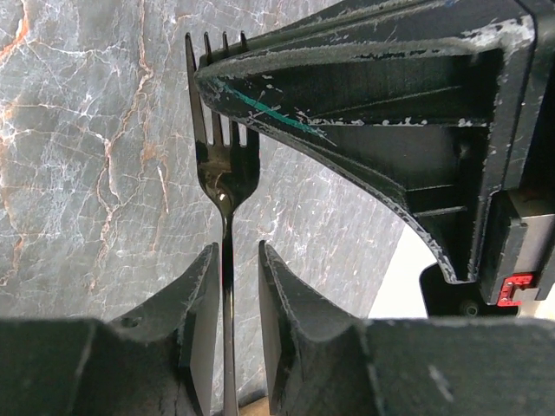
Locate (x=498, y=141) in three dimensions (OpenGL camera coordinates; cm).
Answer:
(5.6, 1.7, -10.1)

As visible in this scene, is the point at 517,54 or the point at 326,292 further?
the point at 326,292

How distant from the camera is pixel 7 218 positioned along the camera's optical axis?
168mm

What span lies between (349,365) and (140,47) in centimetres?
21.1

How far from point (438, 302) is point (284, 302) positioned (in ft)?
0.434

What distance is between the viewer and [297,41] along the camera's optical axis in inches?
4.04

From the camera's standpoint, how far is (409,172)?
0.417 ft

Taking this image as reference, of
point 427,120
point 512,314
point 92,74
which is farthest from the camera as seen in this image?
point 92,74

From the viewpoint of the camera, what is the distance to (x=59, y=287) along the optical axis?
0.199m

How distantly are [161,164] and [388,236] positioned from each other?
0.495m

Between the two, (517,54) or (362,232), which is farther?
(362,232)

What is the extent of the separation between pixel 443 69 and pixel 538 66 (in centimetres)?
2.1

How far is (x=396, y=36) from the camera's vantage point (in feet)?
0.297

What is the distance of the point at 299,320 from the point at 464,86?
0.248 ft

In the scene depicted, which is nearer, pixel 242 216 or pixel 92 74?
pixel 92 74

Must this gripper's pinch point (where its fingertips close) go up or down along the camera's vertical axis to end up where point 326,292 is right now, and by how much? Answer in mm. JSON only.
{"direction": "down", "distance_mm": 95}

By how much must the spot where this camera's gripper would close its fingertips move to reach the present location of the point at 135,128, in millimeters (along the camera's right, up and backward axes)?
(-67, 64, -63)

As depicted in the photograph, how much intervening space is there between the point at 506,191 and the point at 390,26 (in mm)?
58

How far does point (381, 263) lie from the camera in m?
0.663

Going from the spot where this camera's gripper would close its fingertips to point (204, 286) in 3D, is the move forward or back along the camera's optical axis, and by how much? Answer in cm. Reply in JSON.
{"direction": "back", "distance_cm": 5.1}

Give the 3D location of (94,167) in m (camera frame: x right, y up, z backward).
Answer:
(-0.101, 0.022, -0.197)

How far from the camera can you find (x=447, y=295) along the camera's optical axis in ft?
0.624

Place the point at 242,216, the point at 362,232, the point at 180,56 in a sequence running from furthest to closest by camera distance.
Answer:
1. the point at 362,232
2. the point at 242,216
3. the point at 180,56

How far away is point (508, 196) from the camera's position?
11.2 cm

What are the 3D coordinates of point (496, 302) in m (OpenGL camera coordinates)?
(0.077, -0.034, -0.140)

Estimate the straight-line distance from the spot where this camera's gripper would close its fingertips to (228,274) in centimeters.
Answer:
1.0

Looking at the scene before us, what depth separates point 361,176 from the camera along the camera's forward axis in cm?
12.5
